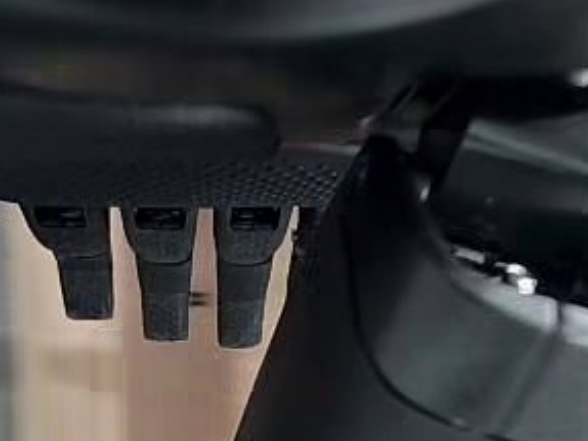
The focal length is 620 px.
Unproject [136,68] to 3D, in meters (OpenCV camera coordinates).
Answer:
(-0.013, -0.012, 0.052)

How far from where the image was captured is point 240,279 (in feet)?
0.491

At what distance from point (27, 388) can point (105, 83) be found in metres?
0.716

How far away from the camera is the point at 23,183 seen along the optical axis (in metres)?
0.079

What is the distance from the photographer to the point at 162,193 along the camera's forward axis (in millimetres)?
84

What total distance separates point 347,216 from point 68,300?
12.8 cm

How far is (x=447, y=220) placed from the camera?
58mm

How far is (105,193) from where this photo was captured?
0.278 feet

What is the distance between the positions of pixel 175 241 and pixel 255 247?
0.73 inches

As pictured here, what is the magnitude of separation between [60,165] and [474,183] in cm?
4.3

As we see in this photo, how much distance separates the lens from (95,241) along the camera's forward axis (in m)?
0.138

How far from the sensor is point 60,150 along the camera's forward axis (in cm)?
6.4

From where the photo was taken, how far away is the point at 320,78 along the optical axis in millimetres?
54

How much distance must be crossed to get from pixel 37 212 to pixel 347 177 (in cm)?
7.9

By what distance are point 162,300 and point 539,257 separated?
0.409 feet

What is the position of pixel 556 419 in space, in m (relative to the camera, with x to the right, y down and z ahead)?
(0.022, 0.017, 0.055)

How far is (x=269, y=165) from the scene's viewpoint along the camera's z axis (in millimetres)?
71

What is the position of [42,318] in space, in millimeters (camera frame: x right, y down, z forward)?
(-295, 113, 695)
